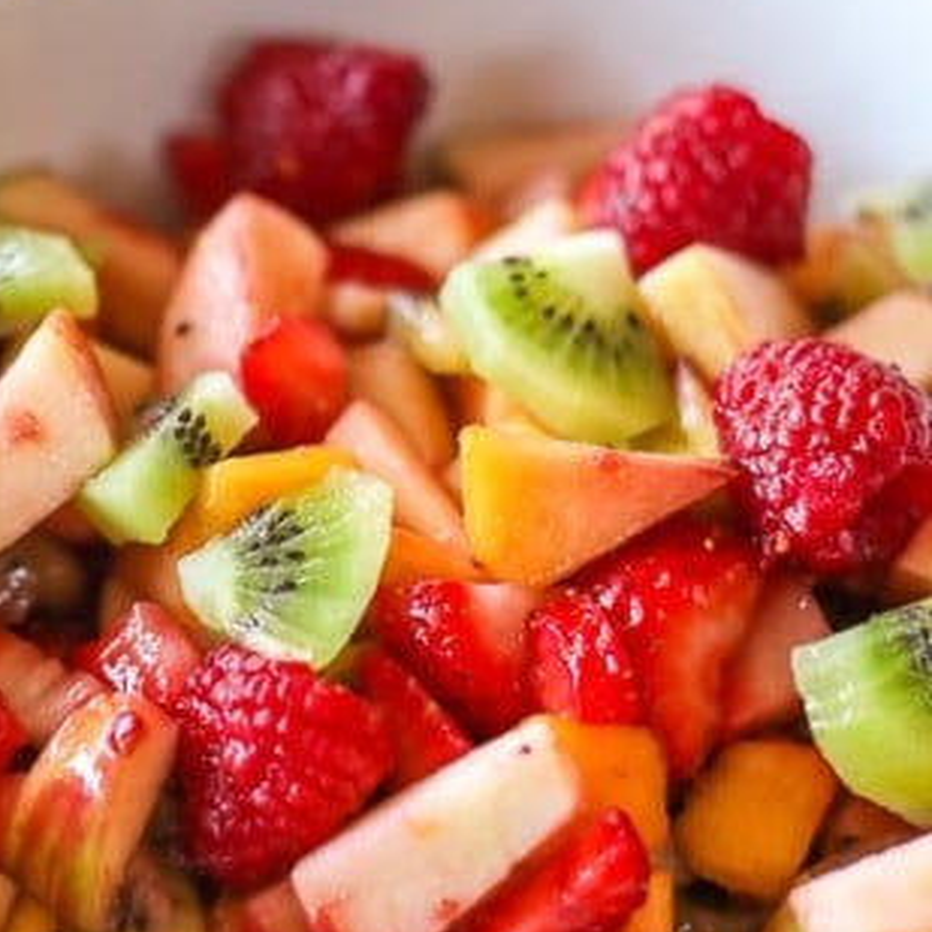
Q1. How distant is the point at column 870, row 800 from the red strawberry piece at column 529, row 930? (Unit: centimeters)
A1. 3.7

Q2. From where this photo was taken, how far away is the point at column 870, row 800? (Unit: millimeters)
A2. 388

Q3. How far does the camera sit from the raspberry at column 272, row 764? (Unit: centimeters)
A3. 37.9

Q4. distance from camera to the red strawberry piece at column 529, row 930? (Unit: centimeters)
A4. 37.4

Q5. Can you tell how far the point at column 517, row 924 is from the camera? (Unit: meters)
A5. 0.376

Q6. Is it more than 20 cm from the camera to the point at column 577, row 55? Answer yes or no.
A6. yes

